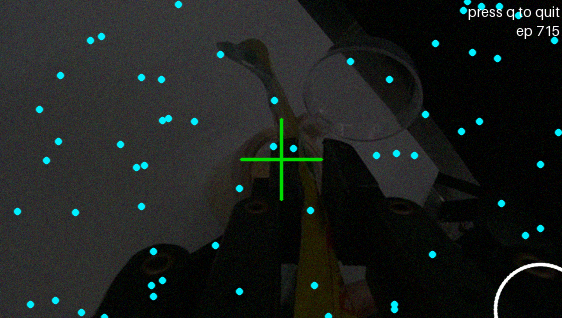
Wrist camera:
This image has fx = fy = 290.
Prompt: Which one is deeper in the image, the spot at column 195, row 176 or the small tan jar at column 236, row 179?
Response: The spot at column 195, row 176

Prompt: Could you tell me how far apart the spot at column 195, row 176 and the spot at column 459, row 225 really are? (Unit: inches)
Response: 58.8 inches

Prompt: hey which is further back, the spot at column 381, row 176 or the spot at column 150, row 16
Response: The spot at column 381, row 176

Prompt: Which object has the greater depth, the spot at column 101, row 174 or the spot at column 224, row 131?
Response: The spot at column 224, row 131

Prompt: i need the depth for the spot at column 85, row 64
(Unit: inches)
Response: 10.0 inches

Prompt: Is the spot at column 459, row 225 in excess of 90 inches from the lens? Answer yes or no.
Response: No

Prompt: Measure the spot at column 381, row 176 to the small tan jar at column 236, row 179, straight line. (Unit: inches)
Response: 10.0 inches

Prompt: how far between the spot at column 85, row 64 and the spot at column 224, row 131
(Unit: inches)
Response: 5.4 inches

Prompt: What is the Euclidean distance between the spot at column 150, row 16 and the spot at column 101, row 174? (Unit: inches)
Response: 6.6 inches

